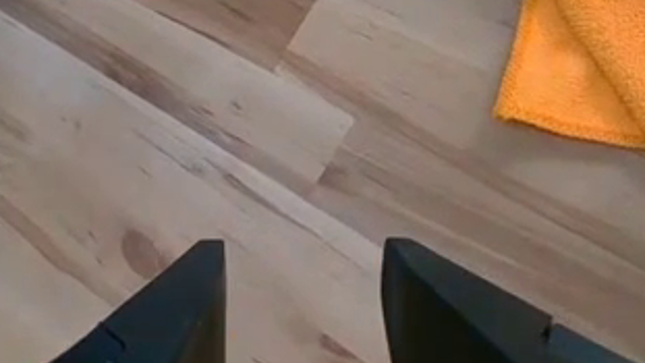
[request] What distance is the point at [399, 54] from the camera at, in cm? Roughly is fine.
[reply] 31 centimeters.
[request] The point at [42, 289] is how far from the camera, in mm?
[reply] 344 millimeters.
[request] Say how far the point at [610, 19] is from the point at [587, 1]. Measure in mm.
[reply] About 11 millimeters, straight-line.
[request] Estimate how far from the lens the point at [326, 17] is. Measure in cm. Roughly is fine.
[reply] Roughly 33 centimeters from the viewpoint.
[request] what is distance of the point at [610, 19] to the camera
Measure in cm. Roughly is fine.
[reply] Somewhere near 27 centimeters.
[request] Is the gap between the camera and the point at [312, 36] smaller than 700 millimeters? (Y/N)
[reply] Y
